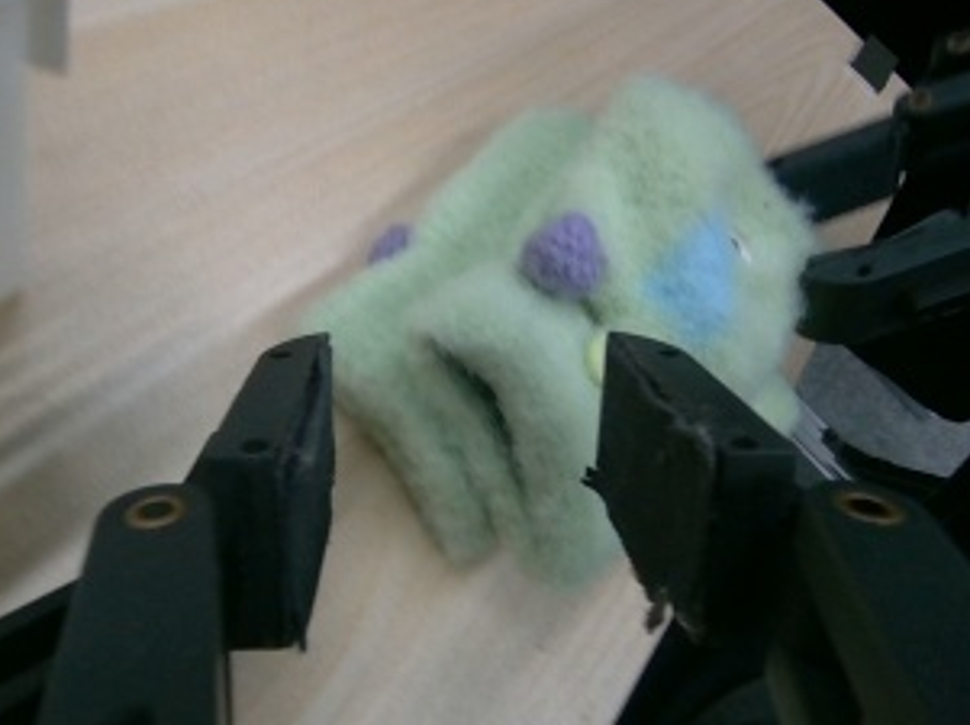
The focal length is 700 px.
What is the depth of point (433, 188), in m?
0.187
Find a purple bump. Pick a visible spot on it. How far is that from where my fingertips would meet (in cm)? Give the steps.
Where the fingertips would meet: at (475, 385), depth ≈ 11.4 cm
Purple bump: at (565, 252), depth ≈ 13.0 cm
Forward = object depth − fingertip depth = 13.0 − 11.4 = 1.6 cm
Right of the fingertips ≈ 1.8 cm
Down from the fingertips ≈ -2.3 cm
Total distance = √(forward² + right² + down²) = √(1.6² + 1.8² + (-2.3)²) = 3.3 cm
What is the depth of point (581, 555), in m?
0.138
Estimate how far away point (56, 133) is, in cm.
14.7
